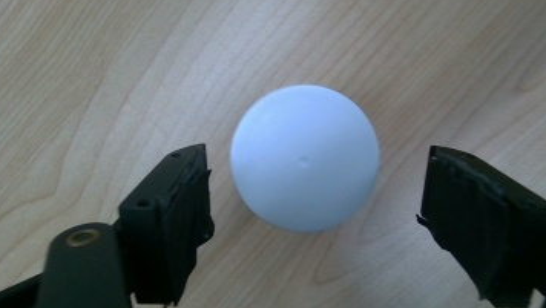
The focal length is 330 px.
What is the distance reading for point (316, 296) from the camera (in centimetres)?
15.0

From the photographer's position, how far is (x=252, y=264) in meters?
0.151

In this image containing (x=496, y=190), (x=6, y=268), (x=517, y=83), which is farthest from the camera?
(x=6, y=268)

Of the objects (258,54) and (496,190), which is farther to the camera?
(258,54)

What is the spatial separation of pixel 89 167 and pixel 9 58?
2.27 inches

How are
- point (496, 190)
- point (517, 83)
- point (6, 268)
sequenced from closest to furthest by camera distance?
1. point (496, 190)
2. point (517, 83)
3. point (6, 268)

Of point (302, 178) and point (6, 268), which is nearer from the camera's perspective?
point (302, 178)

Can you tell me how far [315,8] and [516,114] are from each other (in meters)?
0.093

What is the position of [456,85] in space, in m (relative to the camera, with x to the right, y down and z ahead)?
(0.075, -0.028, 0.133)

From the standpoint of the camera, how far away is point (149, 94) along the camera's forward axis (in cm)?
14.6

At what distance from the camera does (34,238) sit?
0.160 meters

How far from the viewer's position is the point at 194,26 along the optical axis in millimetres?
140

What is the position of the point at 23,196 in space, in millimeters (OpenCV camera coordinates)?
(-116, 20, 157)

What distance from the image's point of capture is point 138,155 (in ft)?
0.491

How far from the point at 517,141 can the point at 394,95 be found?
0.179 feet

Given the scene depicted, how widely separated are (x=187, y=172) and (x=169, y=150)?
2.66 inches

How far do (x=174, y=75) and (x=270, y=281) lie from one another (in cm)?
10.1

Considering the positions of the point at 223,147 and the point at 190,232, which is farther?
the point at 223,147

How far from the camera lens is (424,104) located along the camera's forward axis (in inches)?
5.34

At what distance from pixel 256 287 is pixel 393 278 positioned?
0.062m

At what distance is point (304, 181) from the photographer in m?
0.090

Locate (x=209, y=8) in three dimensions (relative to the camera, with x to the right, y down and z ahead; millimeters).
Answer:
(-26, -60, 139)

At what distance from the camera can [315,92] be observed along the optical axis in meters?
0.087
